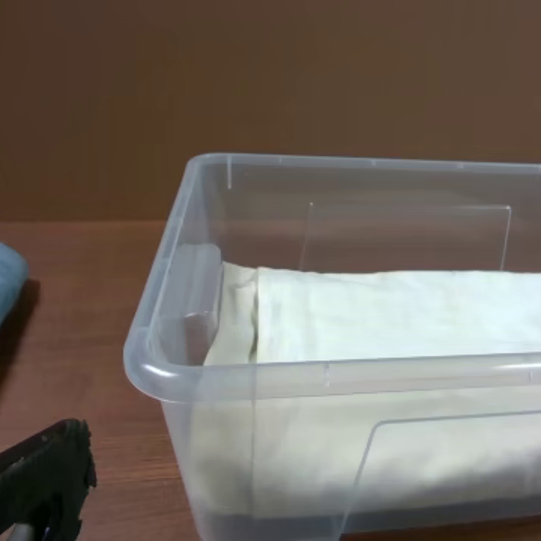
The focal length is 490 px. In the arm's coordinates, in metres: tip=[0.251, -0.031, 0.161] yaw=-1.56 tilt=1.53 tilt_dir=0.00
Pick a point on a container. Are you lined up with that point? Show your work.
Container: pixel (337, 448)
Where the gripper would land if lowered vertically: below the picture
Gap right in the picture ≈ 0.011 m
Gap up in the picture ≈ 0.079 m
Picture right, in the arm's axes = (cos(yaw), sin(yaw)) = (cos(-1.56), sin(-1.56)) = (0.011, -1.000)
Picture up, in the arm's axes = (-sin(yaw), cos(yaw)) = (1.000, 0.011)
Move = gap right × picture right + gap up × picture up = 0.011 × (0.011, -1.000) + 0.079 × (1.000, 0.011) = (0.079, -0.010) m
New position = tip + move = (0.251, -0.031) + (0.079, -0.010) = (0.330, -0.041) m
Length of the move = √(0.079² + (-0.010)²) = 0.080 m
Lined up (within 0.02 m)? 0.080 ≥ 0.02, so no
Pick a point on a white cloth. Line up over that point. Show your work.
White cloth: pixel (457, 445)
Where the gripper would land if lowered vertically: below the picture
Gap right in the picture ≈ 0.067 m
Gap up in the picture ≈ 0.090 m
Picture right, in the arm's axes = (cos(yaw), sin(yaw)) = (cos(-1.56), sin(-1.56)) = (0.011, -1.000)
Picture up, in the arm's axes = (-sin(yaw), cos(yaw)) = (1.000, 0.011)
Move = gap right × picture right + gap up × picture up = 0.067 × (0.011, -1.000) + 0.090 × (1.000, 0.011) = (0.091, -0.066) m
New position = tip + move = (0.251, -0.031) + (0.091, -0.066) = (0.342, -0.097) m
Length of the move = √(0.091² + (-0.066)²) = 0.112 m
Lined up before the move (within 0.02 m)? 0.112 ≥ 0.02, so no
